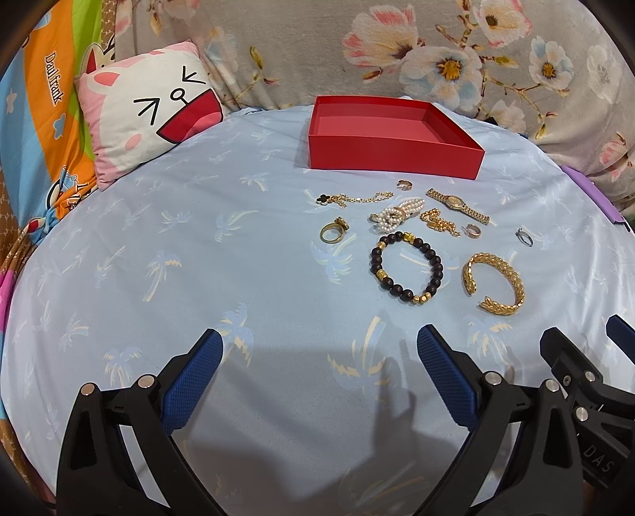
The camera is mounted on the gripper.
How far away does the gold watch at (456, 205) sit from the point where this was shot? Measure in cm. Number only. 23.1
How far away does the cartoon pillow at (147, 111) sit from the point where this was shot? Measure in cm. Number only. 35.0
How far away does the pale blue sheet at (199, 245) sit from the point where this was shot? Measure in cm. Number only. 20.4
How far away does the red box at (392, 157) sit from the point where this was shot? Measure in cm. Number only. 27.9
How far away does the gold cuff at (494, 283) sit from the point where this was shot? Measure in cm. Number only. 16.0
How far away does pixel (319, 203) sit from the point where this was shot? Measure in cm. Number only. 24.3
